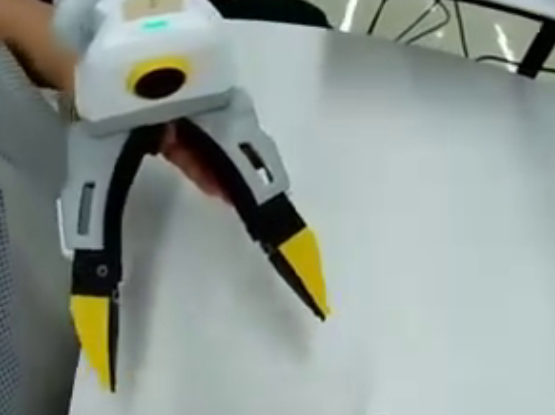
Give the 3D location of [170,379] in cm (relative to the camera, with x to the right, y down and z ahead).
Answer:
(-7.2, 10.7, 23.6)

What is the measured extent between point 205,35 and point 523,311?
288mm

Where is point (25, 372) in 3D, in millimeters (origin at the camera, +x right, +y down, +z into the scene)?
(-180, 103, 224)

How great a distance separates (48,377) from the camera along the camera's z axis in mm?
241

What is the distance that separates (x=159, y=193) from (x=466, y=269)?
0.827 feet

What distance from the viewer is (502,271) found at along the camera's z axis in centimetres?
28.5

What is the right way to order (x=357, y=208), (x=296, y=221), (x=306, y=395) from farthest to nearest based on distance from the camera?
(x=357, y=208) → (x=306, y=395) → (x=296, y=221)

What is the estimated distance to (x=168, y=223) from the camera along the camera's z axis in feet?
1.00

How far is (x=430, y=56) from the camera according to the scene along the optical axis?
456 millimetres

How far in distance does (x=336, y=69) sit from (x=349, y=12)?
1.69 meters

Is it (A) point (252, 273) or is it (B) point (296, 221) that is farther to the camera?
(A) point (252, 273)

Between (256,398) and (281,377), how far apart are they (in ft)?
0.07

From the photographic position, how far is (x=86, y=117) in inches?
6.66

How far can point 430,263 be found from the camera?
28.8cm

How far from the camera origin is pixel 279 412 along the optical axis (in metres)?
0.23

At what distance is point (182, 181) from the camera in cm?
32.8

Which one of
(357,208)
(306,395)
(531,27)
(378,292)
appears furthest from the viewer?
(531,27)

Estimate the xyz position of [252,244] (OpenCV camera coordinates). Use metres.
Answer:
(-0.018, 0.027, 0.294)

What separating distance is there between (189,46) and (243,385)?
0.19 metres

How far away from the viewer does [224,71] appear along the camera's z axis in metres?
0.17

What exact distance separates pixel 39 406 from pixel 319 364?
8.11 inches

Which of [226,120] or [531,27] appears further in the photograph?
[531,27]

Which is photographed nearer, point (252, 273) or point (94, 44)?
point (94, 44)
